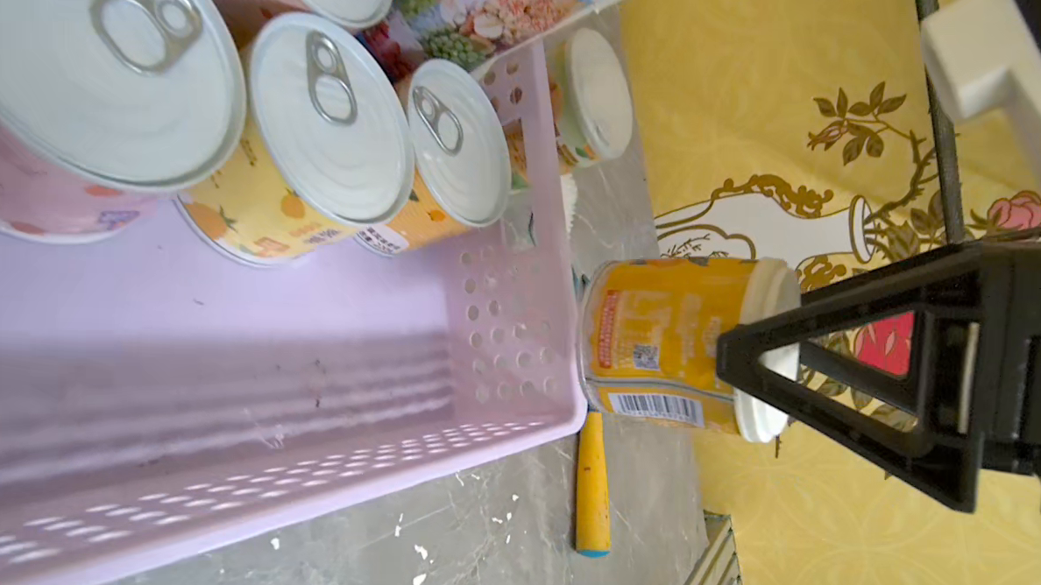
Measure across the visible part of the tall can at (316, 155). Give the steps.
Actual size ≈ 6.8 cm
Edges: (246, 124), (408, 197)
Size in pixels = √((408 - 246)² + (197 - 124)²) = 178 px
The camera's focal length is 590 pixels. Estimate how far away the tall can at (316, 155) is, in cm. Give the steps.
Depth = focal length × actual size / size in pixels = 590 × 6.8 / 178 = 22.5 cm
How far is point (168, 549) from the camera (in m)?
0.139
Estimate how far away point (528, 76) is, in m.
0.316
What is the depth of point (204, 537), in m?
0.146
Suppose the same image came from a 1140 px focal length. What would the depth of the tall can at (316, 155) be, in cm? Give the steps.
Depth = focal length × actual size / size in pixels = 1140 × 6.8 / 178 = 43.6 cm
